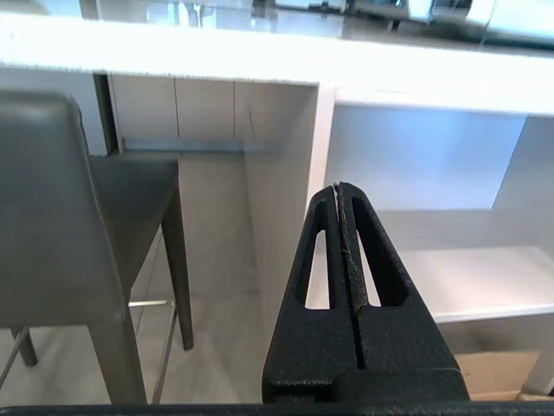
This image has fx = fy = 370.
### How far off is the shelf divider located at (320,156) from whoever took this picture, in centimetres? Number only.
41.8

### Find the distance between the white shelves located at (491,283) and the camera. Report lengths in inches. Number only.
26.1

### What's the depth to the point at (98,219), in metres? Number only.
0.400

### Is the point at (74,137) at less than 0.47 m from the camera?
Yes

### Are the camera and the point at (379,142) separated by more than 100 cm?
No

